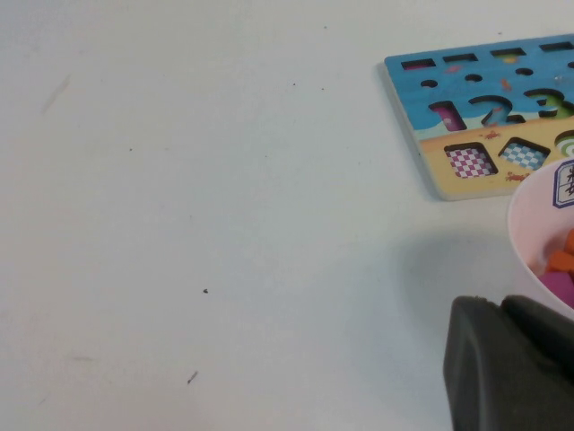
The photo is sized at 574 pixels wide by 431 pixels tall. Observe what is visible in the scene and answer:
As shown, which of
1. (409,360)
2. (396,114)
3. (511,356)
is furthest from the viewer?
(396,114)

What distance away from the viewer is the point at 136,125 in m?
0.449

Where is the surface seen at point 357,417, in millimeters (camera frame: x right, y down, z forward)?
(32, 93, 260)

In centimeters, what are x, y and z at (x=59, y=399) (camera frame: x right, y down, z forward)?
(-11.7, 9.1, 28.2)

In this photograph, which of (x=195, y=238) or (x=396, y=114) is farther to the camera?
(x=396, y=114)

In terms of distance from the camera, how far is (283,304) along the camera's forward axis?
31.2 cm

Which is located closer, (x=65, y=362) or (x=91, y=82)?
(x=65, y=362)

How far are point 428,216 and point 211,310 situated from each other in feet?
0.493

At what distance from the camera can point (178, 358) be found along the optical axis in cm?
29.3

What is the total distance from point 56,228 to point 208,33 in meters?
0.273

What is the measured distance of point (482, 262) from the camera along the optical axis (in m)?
0.324

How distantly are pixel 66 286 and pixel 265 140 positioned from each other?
18.0 cm

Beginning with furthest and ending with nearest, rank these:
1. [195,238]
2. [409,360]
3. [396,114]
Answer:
[396,114] → [195,238] → [409,360]

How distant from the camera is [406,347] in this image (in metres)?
0.285

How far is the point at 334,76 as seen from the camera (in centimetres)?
48.2

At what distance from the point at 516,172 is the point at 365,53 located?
202 mm

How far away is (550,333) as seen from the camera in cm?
9.7

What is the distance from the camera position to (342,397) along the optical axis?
10.54 inches

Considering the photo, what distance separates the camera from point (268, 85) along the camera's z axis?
0.480m

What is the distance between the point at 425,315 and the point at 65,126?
1.077 ft

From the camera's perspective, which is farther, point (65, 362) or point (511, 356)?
point (65, 362)

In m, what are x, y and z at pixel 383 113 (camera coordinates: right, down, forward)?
(0.076, -0.086, 0.439)

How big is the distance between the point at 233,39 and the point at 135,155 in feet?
0.614
